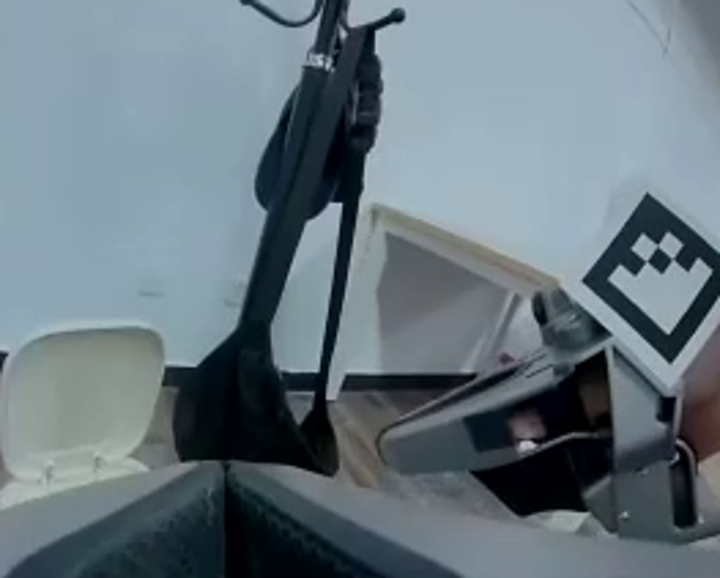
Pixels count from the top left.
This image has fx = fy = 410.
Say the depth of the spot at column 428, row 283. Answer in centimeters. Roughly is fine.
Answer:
180 centimeters
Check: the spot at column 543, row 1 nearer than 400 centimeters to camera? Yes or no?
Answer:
Yes
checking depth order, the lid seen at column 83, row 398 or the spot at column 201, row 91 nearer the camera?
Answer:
The lid seen at column 83, row 398
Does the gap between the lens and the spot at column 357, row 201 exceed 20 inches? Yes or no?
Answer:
Yes
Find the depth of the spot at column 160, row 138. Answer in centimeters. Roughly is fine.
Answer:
100 centimeters
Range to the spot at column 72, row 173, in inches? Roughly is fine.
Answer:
35 inches
